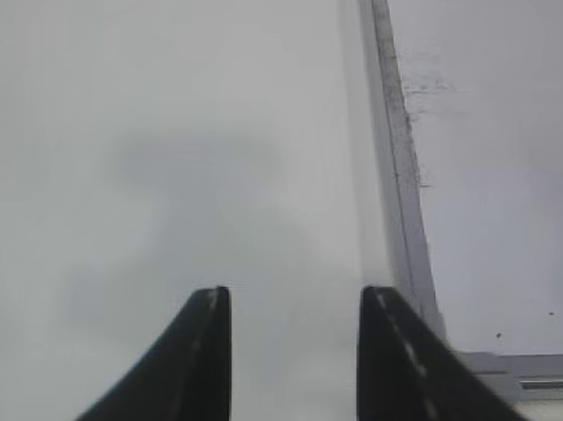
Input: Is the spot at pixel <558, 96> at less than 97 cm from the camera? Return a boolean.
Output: True
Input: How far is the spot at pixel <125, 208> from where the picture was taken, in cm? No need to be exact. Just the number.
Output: 38
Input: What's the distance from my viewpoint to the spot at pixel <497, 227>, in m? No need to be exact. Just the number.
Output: 0.34
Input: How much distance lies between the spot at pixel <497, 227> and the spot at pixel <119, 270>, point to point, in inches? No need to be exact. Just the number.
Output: 8
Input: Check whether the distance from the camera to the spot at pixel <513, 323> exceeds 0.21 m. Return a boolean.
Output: True
